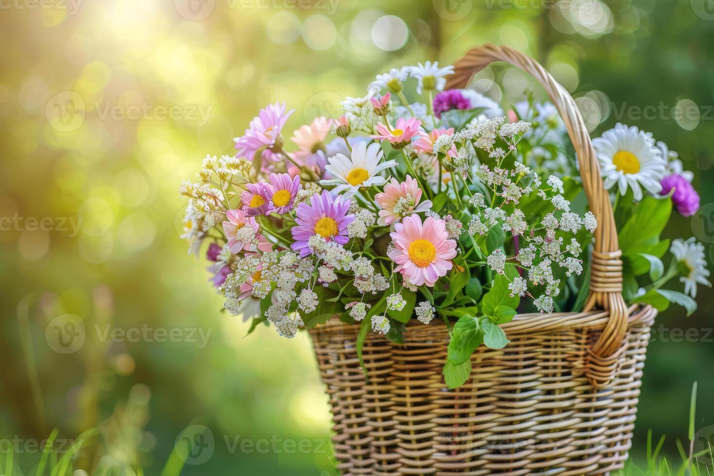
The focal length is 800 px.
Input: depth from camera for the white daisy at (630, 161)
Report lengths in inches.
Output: about 26.4 in
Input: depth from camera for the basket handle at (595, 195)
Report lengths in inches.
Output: about 24.3 in
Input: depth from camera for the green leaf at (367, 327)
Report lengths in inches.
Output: about 22.9 in
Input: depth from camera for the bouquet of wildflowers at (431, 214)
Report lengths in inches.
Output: about 22.1 in
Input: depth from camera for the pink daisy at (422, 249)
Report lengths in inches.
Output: about 21.8 in
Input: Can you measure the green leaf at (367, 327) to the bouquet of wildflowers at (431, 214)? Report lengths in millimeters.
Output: about 94 mm
